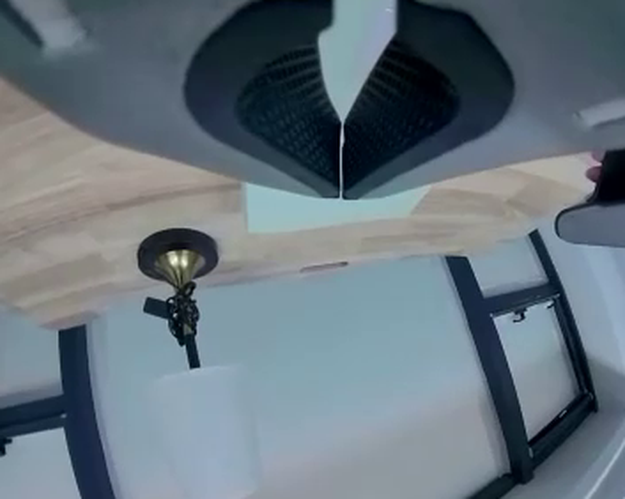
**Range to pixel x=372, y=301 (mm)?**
That's 1035 mm.

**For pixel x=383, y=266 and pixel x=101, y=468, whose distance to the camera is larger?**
It would be pixel x=383, y=266.

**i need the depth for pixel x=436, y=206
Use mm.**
Somewhere near 501 mm.

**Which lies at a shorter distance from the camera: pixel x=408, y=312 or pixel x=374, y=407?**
Pixel x=374, y=407, by the look of it.

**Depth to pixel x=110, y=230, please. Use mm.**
Close to 324 mm.

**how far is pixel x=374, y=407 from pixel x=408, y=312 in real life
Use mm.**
Roughly 422 mm.

